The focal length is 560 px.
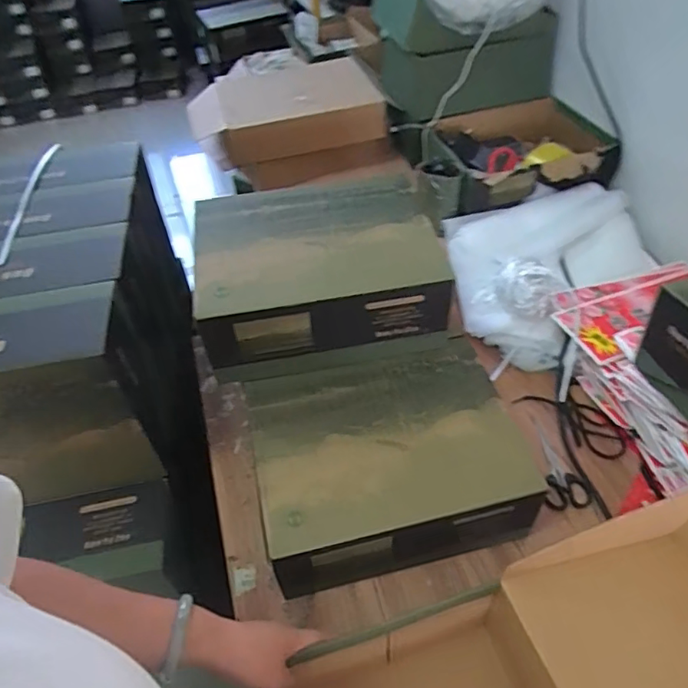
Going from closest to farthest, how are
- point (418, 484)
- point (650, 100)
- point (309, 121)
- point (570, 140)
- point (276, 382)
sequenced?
1. point (418, 484)
2. point (276, 382)
3. point (650, 100)
4. point (309, 121)
5. point (570, 140)

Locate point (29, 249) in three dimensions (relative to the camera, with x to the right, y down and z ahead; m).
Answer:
(-0.437, -0.132, 0.776)

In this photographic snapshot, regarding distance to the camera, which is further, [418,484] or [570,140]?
[570,140]

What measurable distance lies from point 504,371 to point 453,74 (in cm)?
68.3

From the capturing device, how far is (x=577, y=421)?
2.775ft

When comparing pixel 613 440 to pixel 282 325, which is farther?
pixel 613 440

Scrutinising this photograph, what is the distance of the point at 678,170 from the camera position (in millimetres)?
975

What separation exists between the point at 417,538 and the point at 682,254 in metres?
0.747

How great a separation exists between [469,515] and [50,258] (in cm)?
63.6

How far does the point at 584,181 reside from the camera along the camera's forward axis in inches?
44.56

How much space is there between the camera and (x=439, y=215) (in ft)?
3.679

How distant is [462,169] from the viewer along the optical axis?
1115 mm

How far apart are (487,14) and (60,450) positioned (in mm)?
1033

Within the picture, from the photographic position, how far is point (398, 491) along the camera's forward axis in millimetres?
643

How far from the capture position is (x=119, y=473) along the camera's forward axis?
75.7 centimetres

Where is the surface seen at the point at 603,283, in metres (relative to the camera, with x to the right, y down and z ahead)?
(0.460, -0.107, 0.989)

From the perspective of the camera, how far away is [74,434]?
693mm

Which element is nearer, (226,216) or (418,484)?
(418,484)

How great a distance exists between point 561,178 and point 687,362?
572mm

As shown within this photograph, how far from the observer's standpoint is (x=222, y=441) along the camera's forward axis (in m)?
0.848

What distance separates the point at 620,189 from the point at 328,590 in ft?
3.059

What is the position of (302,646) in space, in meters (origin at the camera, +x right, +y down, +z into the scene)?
(-0.040, 0.287, 0.529)

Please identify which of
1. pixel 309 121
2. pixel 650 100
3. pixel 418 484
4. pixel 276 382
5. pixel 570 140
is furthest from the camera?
pixel 570 140
